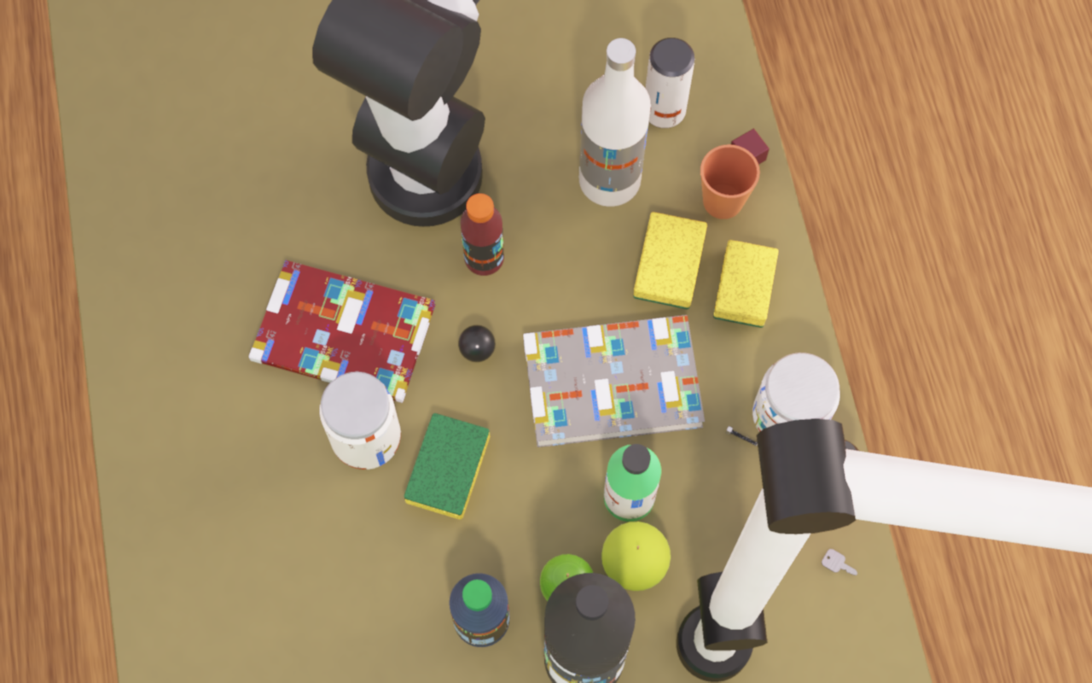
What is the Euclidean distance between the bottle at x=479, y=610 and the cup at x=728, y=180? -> 63 centimetres
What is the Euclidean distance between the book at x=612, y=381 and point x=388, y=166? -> 38 centimetres
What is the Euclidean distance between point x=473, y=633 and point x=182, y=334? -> 52 centimetres
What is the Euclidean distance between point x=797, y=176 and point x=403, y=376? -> 126 centimetres
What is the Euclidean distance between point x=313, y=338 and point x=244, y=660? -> 38 centimetres
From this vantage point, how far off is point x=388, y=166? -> 196 centimetres
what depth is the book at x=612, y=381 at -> 188 centimetres
